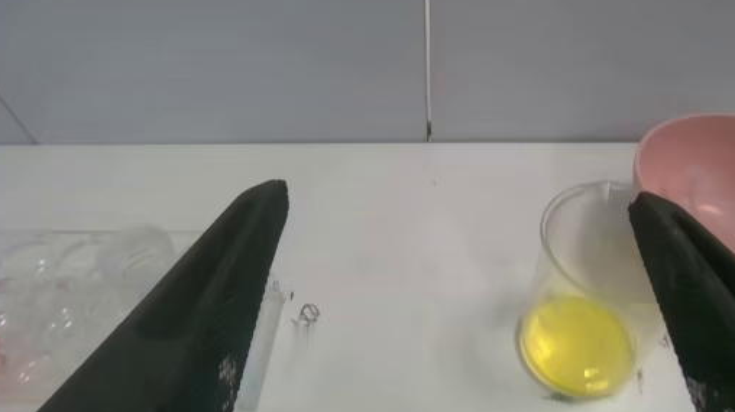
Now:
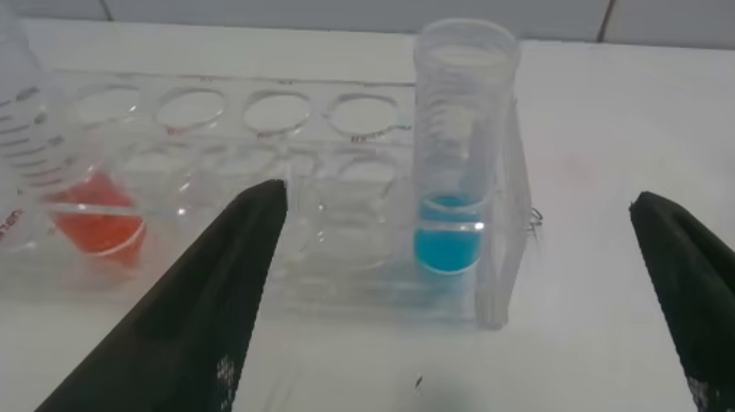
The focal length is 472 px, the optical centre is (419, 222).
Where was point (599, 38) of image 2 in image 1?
[427, 137]
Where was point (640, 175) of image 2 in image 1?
[412, 271]
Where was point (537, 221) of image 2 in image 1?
[313, 318]
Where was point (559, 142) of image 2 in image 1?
[358, 242]
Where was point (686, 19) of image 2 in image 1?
[493, 121]
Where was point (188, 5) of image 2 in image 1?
[90, 127]
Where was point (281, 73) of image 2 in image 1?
[156, 184]
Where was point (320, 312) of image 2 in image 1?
hidden
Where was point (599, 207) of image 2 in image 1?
[368, 302]
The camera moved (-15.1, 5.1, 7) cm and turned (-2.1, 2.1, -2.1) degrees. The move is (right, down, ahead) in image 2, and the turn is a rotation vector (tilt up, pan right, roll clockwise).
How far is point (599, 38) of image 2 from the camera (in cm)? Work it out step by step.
Same point in image 1: (427, 137)
Lens distortion: small
Without the rotation = (427, 137) rotated by (2.1, -2.1, 2.1) degrees = (413, 119)
Disparity in x = 413 − 599 = -186 px
Pixels from centre = 413 − 419 = -6 px
Depth = (focal length × move right − pixels from centre × move ahead) ÷ disparity = (472 × (-15.1) − (-6) × 7) ÷ (-186) = (-7127.2 − (-42)) ÷ (-186) = -7085.2 ÷ (-186) = 38.1 cm
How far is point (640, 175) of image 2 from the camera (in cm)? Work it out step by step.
Same point in image 1: (412, 271)
Lens distortion: small
Without the rotation = (412, 271) rotated by (2.1, -2.1, 2.1) degrees = (393, 253)
Disparity in x = 393 − 640 = -247 px
Pixels from centre = 393 − 419 = -26 px
Depth = (focal length × move right − pixels from centre × move ahead) ÷ disparity = (472 × (-15.1) − (-26) × 7) ÷ (-247) = (-7127.2 − (-182)) ÷ (-247) = -6945.2 ÷ (-247) = 28.1 cm
